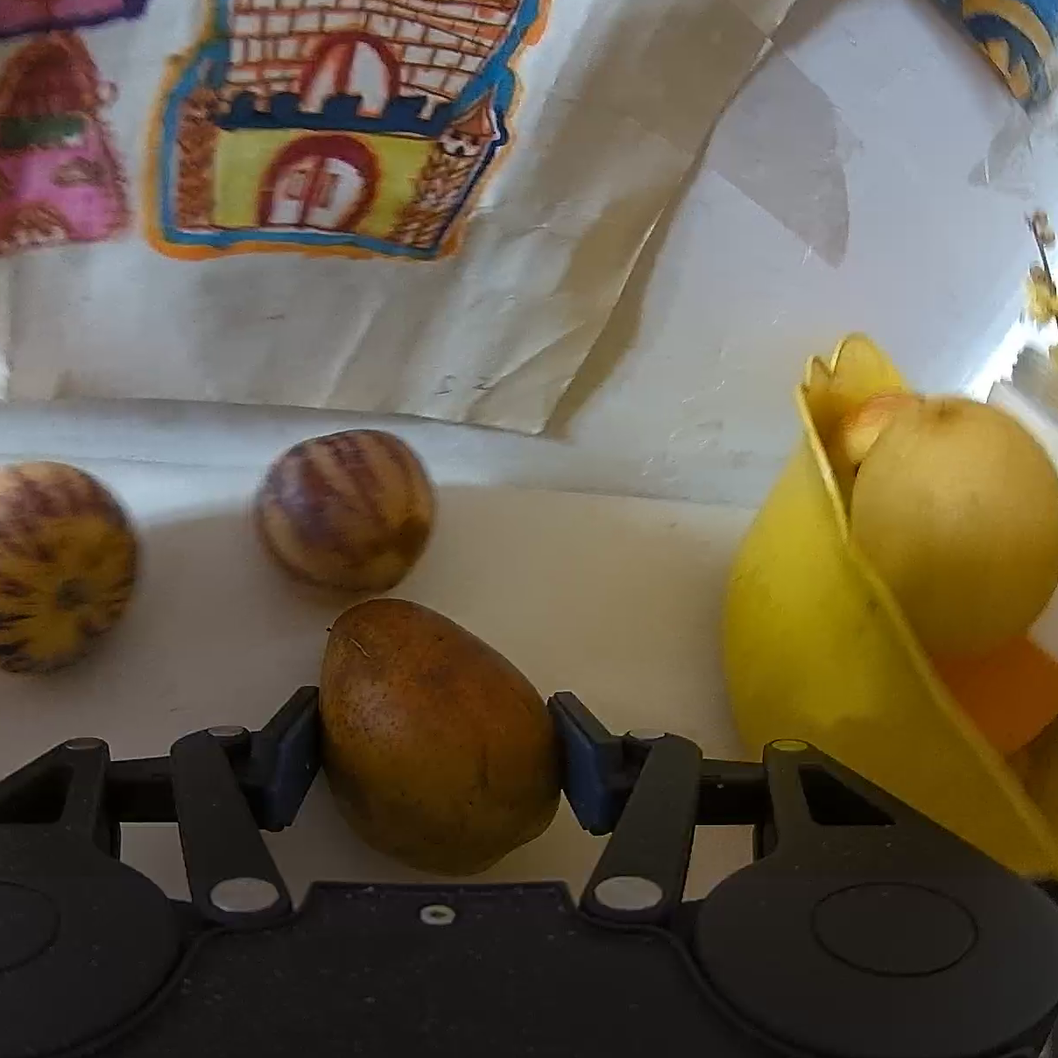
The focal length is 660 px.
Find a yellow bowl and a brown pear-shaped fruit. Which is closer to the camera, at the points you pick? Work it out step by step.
Yellow bowl: at (826, 662), depth ≈ 14.5 cm
Brown pear-shaped fruit: at (437, 737), depth ≈ 11.3 cm
Comparison: 11.3 < 14.5
Closer: brown pear-shaped fruit
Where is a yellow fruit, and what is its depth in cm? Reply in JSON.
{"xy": [43, 547], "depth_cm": 12.5}
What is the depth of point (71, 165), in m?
0.116
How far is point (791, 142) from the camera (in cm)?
14.8
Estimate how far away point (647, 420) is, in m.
0.235
